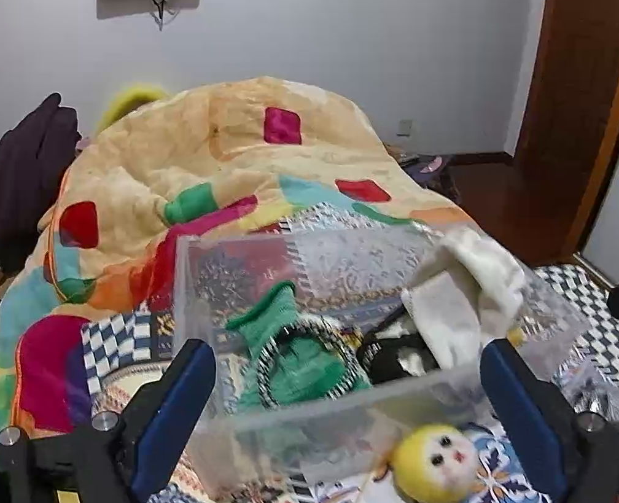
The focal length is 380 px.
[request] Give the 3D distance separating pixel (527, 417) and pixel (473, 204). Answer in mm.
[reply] Estimated: 1862mm.
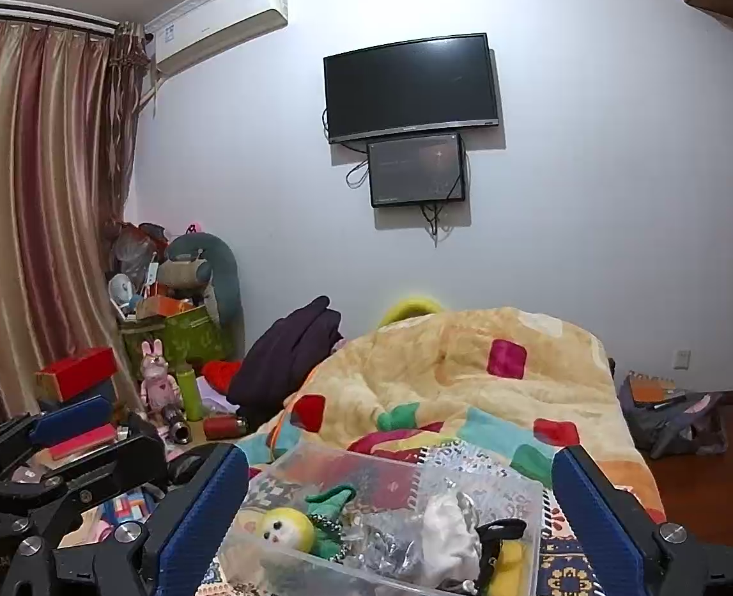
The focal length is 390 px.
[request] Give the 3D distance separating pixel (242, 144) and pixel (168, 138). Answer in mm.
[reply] Estimated: 569mm.
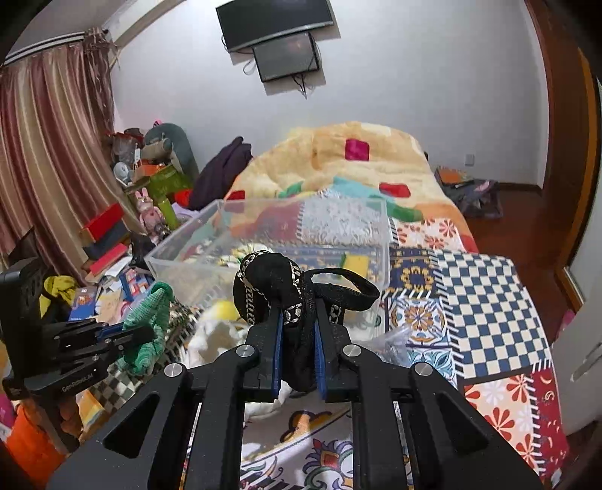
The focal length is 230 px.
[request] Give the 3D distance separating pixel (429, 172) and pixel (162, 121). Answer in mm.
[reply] Estimated: 2012mm.
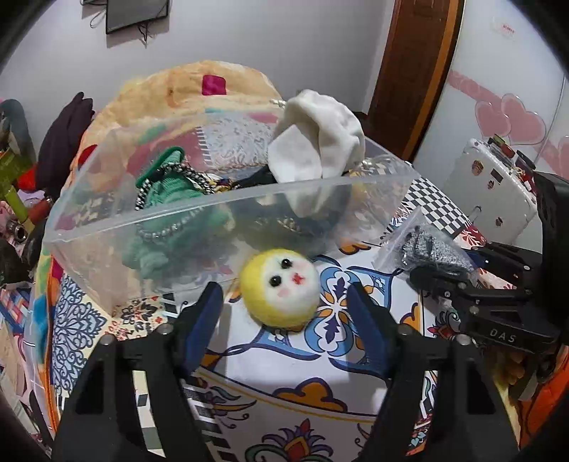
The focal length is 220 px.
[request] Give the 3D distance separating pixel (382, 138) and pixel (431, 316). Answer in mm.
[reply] Estimated: 2127mm.
